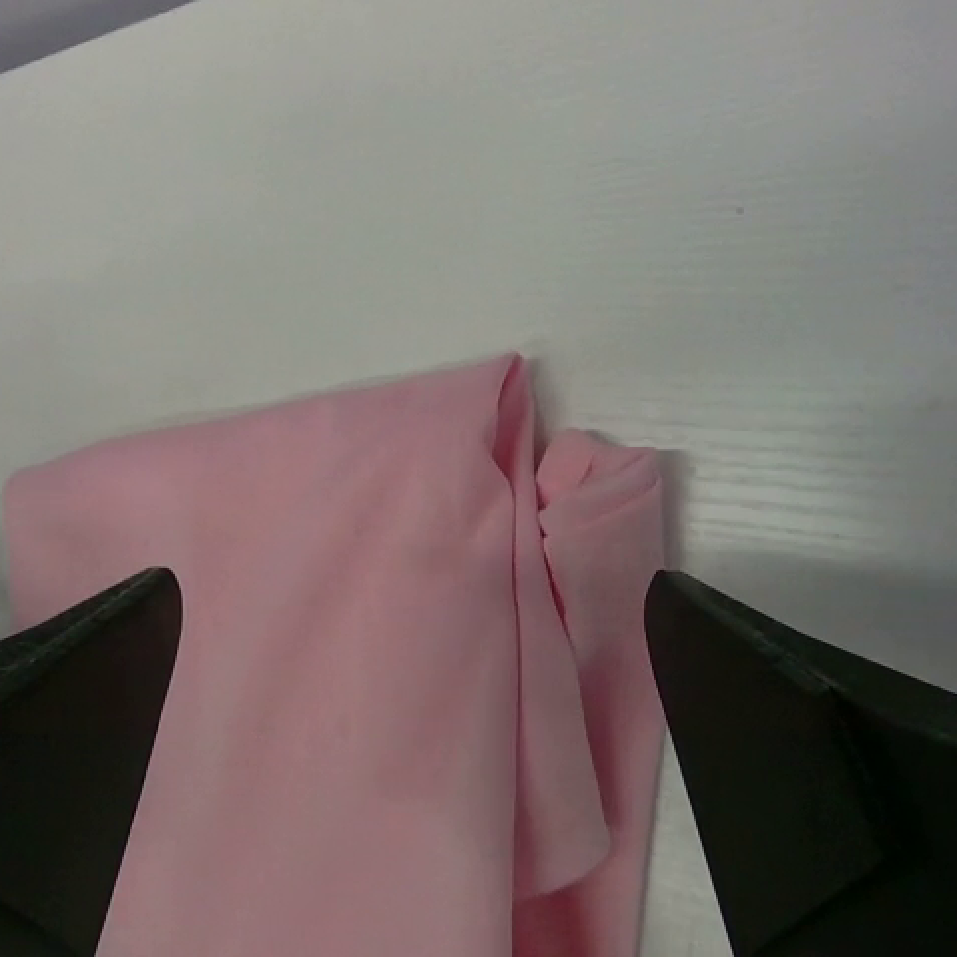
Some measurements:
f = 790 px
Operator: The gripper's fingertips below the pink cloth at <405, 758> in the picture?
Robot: nope
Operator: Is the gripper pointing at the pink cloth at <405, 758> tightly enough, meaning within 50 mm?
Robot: nope
